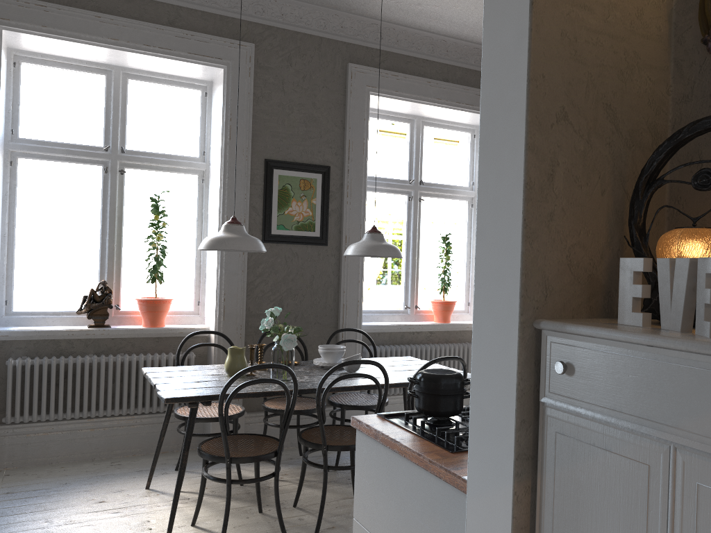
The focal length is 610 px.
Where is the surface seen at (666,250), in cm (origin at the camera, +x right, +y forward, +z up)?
(60, 130, 3)

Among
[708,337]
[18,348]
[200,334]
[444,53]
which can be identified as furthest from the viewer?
[444,53]

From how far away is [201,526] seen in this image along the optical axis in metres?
3.23

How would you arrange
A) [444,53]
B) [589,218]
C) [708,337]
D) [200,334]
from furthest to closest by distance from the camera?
[444,53] > [200,334] > [589,218] > [708,337]

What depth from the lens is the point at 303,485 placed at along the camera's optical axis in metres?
3.87

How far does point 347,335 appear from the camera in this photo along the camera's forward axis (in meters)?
4.83

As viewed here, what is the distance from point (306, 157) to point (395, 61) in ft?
3.74

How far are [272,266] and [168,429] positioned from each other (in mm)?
1389

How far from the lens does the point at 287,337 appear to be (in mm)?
3366

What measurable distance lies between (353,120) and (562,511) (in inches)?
156

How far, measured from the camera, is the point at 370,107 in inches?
209

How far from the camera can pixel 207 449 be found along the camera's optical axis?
3109 millimetres

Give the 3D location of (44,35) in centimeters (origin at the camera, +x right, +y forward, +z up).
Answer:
(-212, 386, 145)

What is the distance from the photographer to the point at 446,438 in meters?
1.92

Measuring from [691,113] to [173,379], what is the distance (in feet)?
9.42

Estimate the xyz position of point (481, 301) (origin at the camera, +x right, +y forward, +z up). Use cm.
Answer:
(24, 147, -8)

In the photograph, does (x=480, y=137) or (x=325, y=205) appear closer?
(x=480, y=137)

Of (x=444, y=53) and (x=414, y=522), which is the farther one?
(x=444, y=53)

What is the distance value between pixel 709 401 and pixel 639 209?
553 millimetres

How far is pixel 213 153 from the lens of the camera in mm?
4596

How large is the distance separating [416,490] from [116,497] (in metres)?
2.49

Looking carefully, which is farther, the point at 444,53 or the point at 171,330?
the point at 444,53

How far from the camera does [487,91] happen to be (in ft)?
4.86
